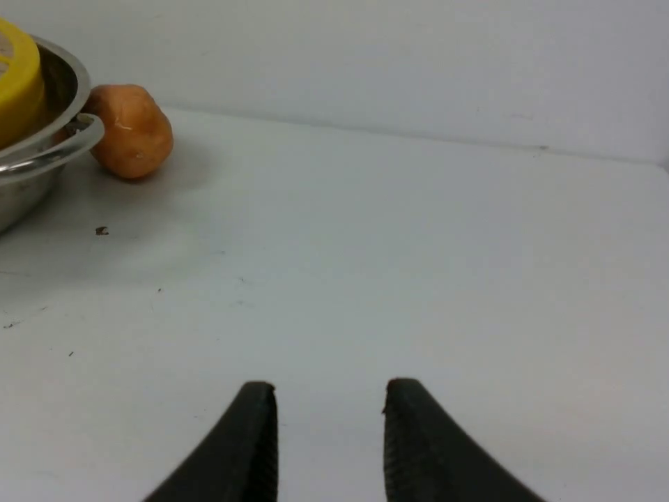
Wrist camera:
What distance separates the spot at pixel 125,326 from the camera in centimeters? Just the number.
34.4
What distance separates the spot at pixel 509,302 from the camera in centimeters? Just the number.
39.7
What distance separates the spot at pixel 590,93 from the camera in centimeters? Just the number.
54.4
What distance separates the spot at pixel 169,81 from the camera in centimeters? Just the number.
56.5
What distance separates the spot at pixel 355,435 from the camera in centimeters? Just the number.
30.2
What distance separates the spot at pixel 483,413 from the camera in centimeters? Just the number.
32.3
